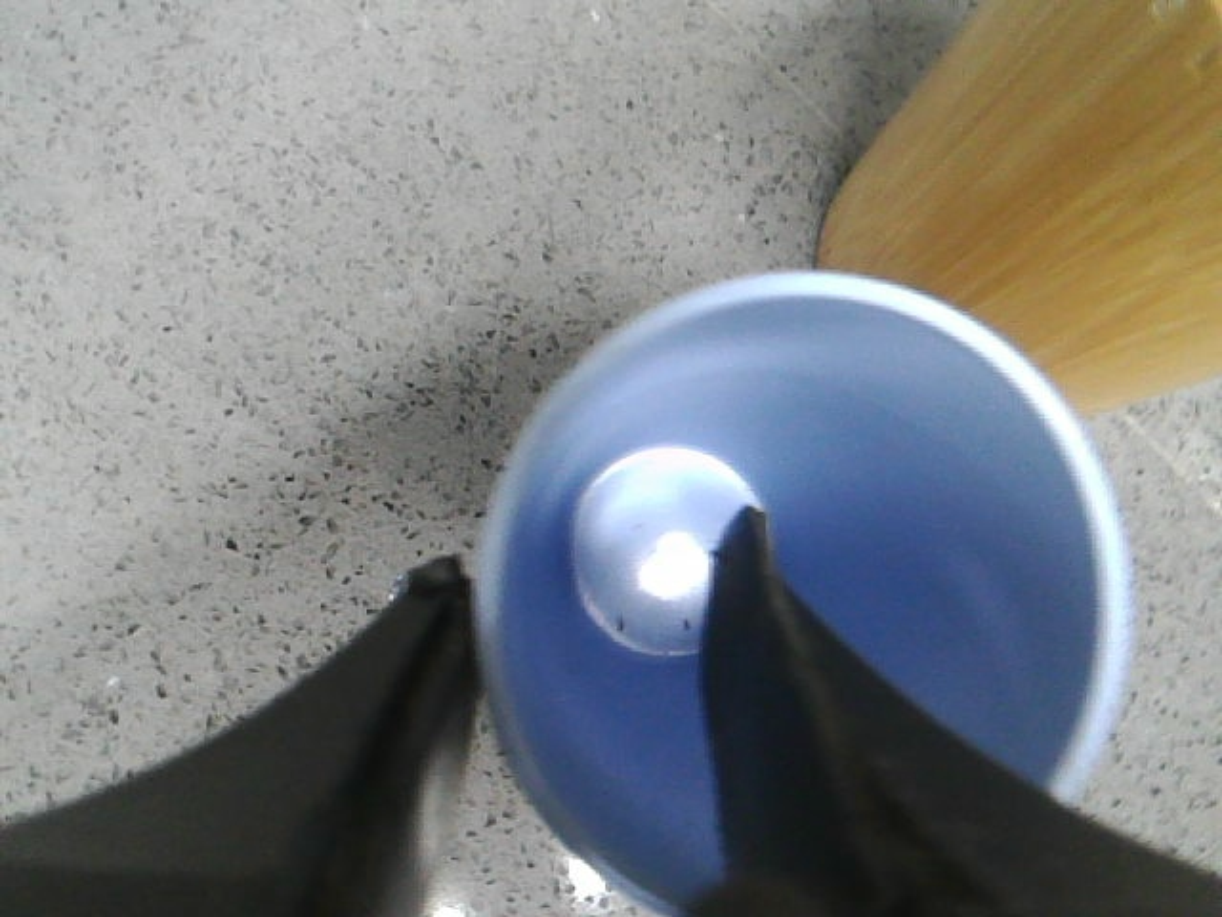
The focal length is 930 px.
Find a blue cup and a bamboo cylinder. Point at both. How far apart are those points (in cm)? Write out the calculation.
Blue cup: pixel (927, 482), depth ~ 13.7 cm
Bamboo cylinder: pixel (1041, 186), depth ~ 13.5 cm
Offset across the image ~ 4.5 cm
Depth offset = 13.7 - 13.5 = 0.2 cm
Distance = sqrt(offset across the image**2 + depth offset**2) = sqrt(4.5**2 + 0.2**2) = 4.5 cm
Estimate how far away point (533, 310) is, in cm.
22.3
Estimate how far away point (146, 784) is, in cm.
7.0
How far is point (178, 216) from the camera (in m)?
0.22
